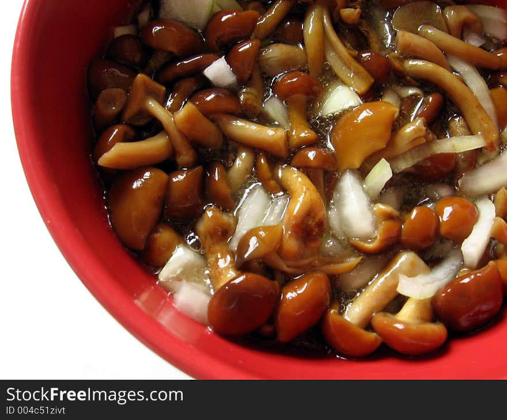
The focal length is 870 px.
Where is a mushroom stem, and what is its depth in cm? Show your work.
Location: (457, 98)
Endpoints: (408, 60), (498, 137)
Span in pixels = √((498 − 408)² + (137 − 60)²) = 118 px
True span ≈ 3.4 cm
Depth = focal length × true span / span in pixels = 870 × 3.4 / 118 = 25.1 cm
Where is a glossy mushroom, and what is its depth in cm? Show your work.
Location: (298, 105)
Endpoints: (296, 71), (302, 145)
Span in pixels = √((302 − 296)² + (145 − 71)²) = 74 px
True span ≈ 2.1 cm
Depth = focal length × true span / span in pixels = 870 × 2.1 / 74 = 24.7 cm
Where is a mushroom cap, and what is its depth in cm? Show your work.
Location: (409, 333)
Endpoints: (371, 325), (444, 342)
Span in pixels = √((444 − 371)² + (342 − 325)²) = 75 px
True span ≈ 1.9 cm
Depth = focal length × true span / span in pixels = 870 × 1.9 / 75 = 22.0 cm
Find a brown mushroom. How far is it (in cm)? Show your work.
Location: (230, 283)
Endpoints: (206, 209), (250, 332)
Span in pixels = √((250 − 206)² + (332 − 209)²) = 131 px
True span ≈ 3.3 cm
Depth = focal length × true span / span in pixels = 870 × 3.3 / 131 = 21.9 cm
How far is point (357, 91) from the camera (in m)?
0.252
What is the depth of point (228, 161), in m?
0.247
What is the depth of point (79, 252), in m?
0.212
